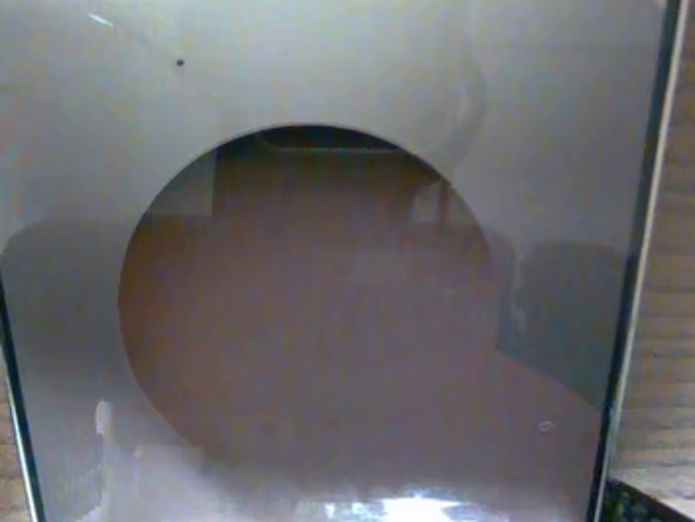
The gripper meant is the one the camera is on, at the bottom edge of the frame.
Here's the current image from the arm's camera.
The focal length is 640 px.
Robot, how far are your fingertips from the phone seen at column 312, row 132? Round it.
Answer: 6 cm
